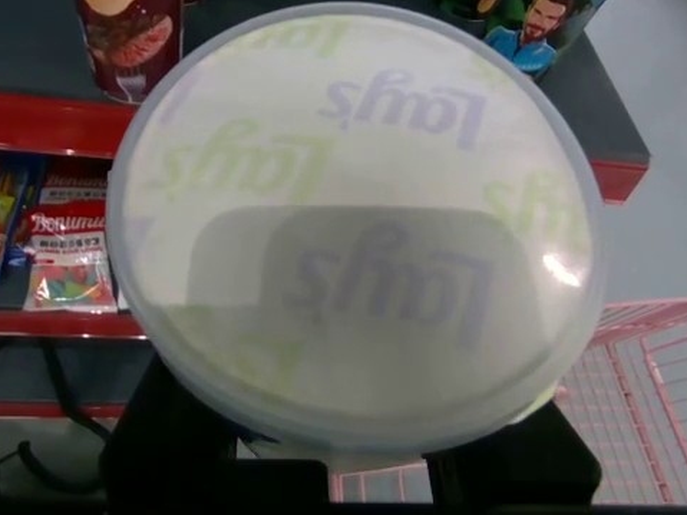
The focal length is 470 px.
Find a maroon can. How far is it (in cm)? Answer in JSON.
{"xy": [132, 26], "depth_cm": 27.8}
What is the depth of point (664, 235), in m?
1.704
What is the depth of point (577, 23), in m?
0.324
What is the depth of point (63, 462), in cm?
100.7
